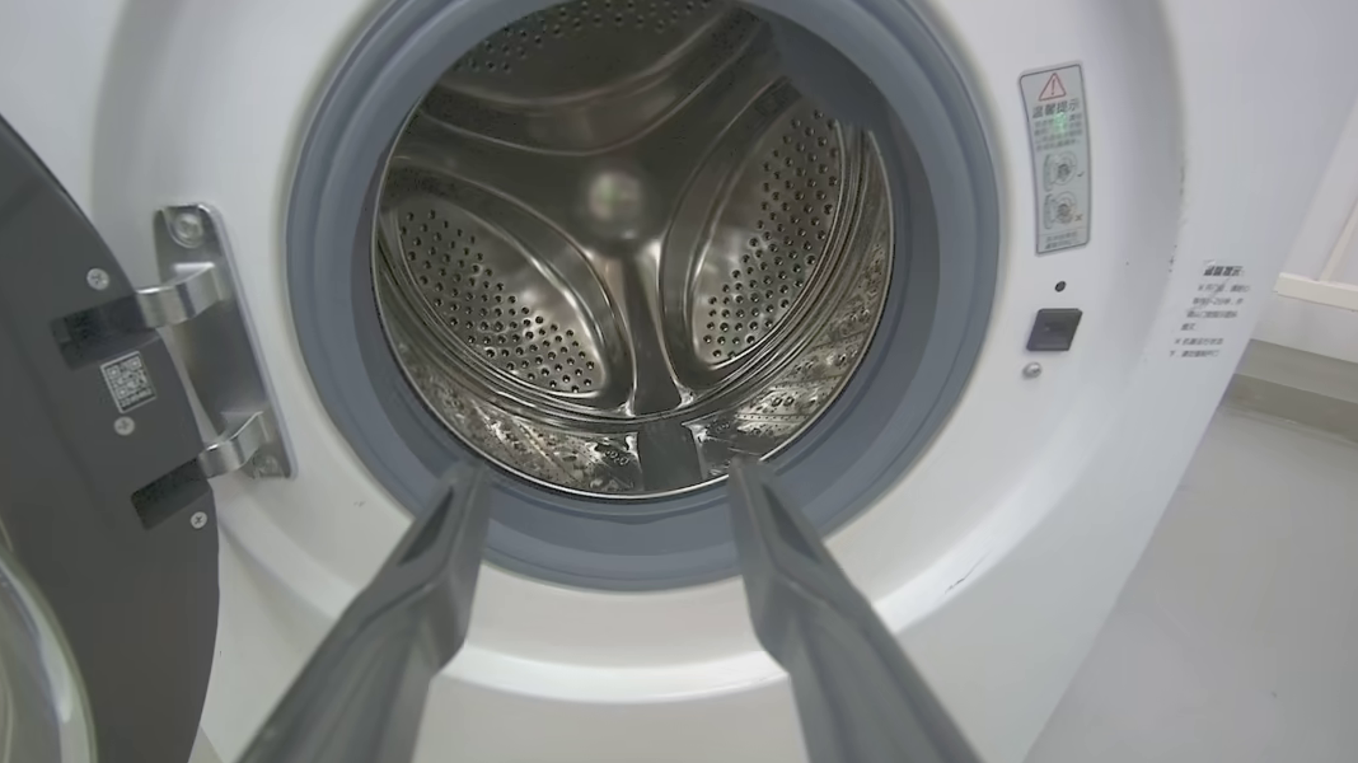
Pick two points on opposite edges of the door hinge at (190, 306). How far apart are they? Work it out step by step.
True span ≈ 12.4 cm
Endpoints: (162, 209), (239, 469)
Apparent span = √((239 - 162)² + (469 - 209)²) = 271 px
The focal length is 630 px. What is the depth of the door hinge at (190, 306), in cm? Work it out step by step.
Depth = focal length · true span / apparent span = 630 · 12.4 / 271 = 28.8 cm
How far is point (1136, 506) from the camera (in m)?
0.355
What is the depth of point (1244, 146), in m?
0.255
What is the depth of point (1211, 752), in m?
0.617
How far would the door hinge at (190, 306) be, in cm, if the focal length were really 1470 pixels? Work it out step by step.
Depth = focal length · true span / apparent span = 1470 · 12.4 / 271 = 67.3 cm
